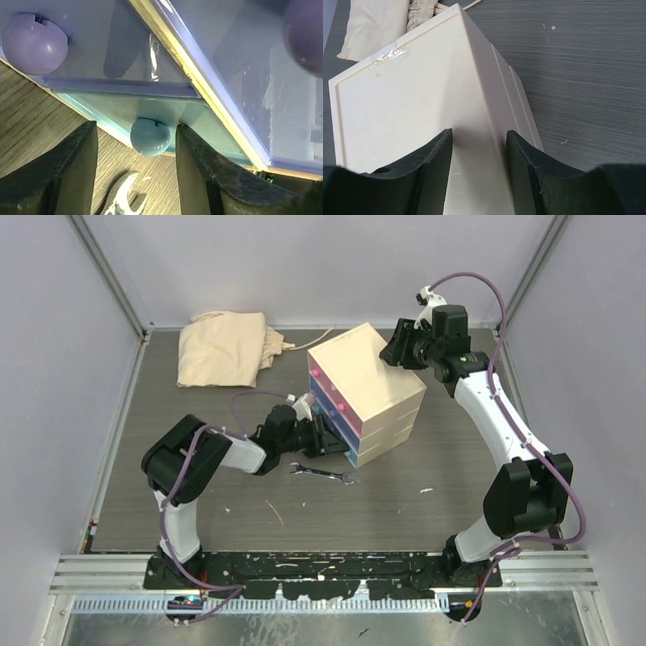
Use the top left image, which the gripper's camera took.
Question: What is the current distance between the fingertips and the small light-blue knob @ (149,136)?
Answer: 0.8 cm

